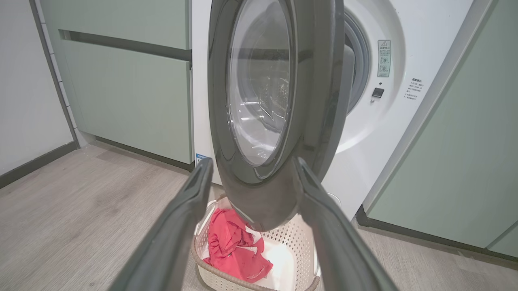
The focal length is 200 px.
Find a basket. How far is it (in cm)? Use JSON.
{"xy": [292, 235], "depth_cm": 59.2}
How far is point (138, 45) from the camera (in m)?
0.60
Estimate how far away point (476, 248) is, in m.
0.64
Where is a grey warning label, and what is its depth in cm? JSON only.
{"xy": [383, 43], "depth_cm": 43.9}
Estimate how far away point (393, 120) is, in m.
0.49
